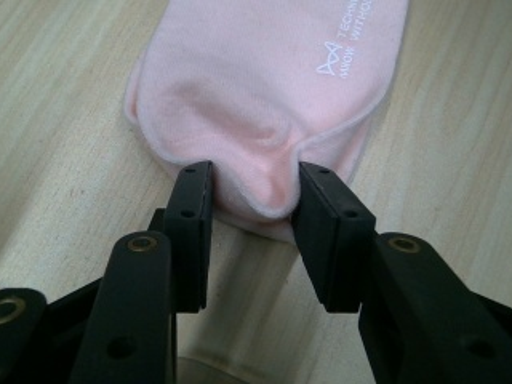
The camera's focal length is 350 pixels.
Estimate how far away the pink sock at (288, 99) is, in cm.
10.9
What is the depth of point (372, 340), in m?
0.070
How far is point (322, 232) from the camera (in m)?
0.078
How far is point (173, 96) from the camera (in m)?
0.103
